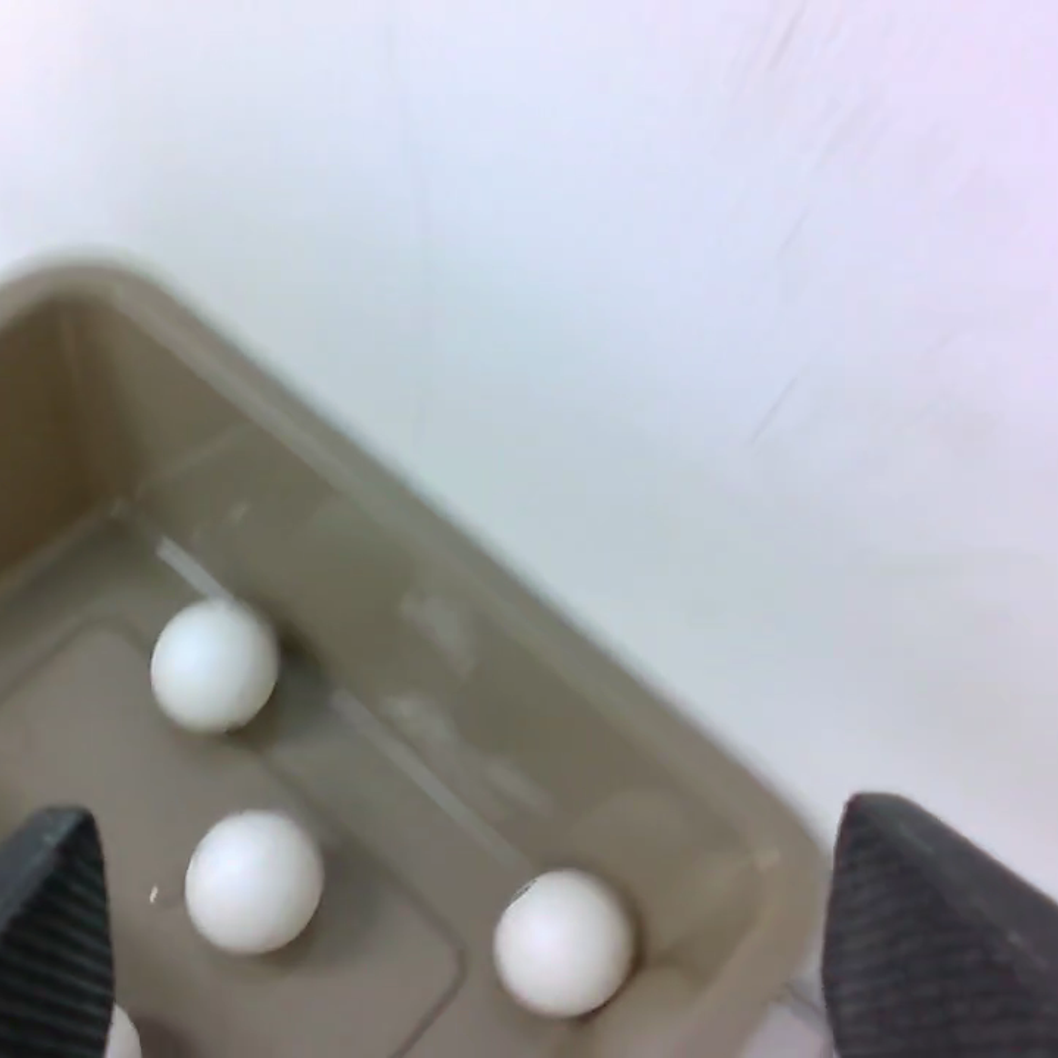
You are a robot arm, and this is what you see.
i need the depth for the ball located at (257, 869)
The depth is 36.6 cm.
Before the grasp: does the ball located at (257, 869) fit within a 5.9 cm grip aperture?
yes
